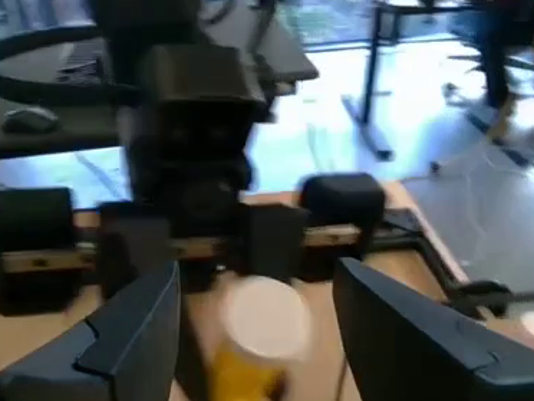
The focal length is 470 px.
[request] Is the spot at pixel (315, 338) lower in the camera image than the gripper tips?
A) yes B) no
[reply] A
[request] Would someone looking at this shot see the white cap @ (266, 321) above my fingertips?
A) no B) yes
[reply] A
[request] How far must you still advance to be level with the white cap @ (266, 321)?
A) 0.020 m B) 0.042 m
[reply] A
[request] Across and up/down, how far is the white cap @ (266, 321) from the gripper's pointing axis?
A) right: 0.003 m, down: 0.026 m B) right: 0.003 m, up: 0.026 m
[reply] A
